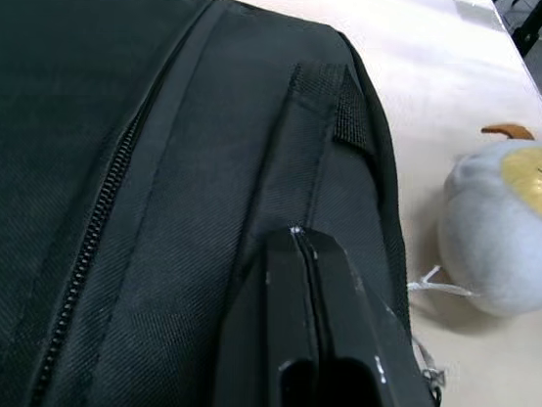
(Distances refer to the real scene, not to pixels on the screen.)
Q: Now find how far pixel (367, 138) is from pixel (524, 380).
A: 9.6cm
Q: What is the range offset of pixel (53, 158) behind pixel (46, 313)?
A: 2.6cm
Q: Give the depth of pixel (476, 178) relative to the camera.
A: 15.5cm
